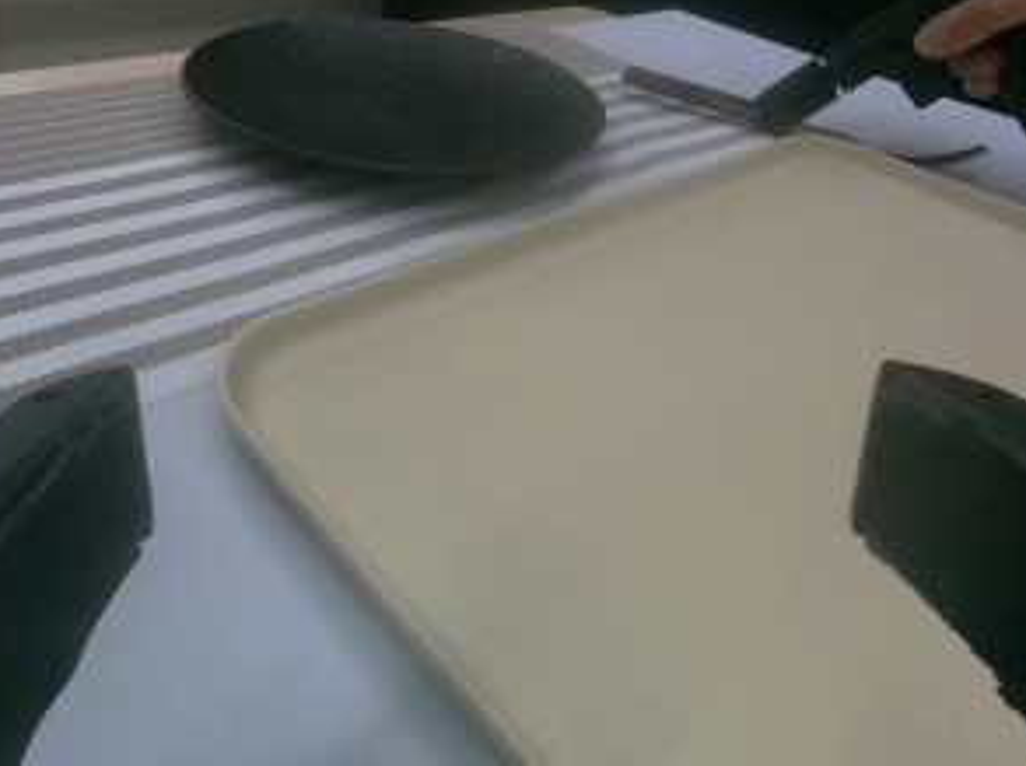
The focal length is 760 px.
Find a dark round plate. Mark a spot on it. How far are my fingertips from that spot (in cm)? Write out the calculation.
Where the fingertips would meet: pixel (488, 397), depth: about 11.4 cm
Dark round plate: pixel (369, 92), depth: about 40.6 cm
Forward = object depth - fingertip depth = 40.6 - 11.4 = 29.2 cm
Right of the fingertips: about -3.9 cm
Down from the fingertips: about -14.4 cm
Distance = sqrt(forward^2 + right^2 + down^2) = sqrt(29.2^2 + (-3.9)^2 + (-14.4)^2) = 32.8 cm
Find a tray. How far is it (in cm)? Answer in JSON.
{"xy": [551, 421], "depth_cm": 22.6}
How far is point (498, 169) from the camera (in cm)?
33.5
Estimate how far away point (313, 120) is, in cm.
36.7
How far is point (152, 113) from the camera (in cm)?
37.5
